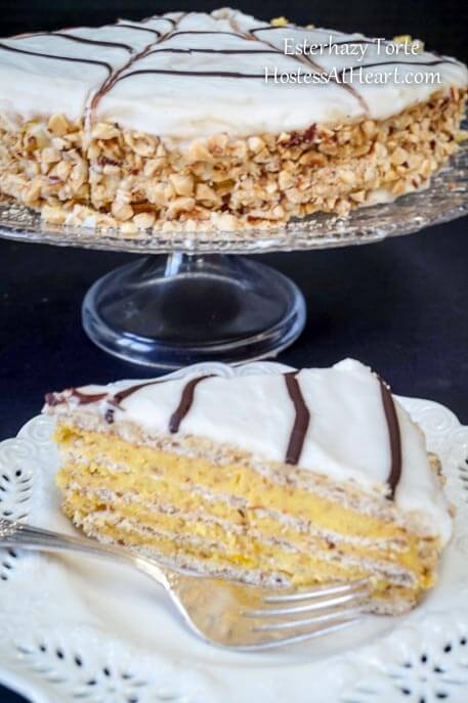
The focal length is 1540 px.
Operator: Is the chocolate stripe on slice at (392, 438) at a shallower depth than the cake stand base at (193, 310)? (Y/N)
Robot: Y.
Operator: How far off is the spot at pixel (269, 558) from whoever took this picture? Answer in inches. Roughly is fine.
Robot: Somewhere near 21 in.
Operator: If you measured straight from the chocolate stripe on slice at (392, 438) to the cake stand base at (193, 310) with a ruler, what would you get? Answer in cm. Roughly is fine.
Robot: Straight line: 24 cm.
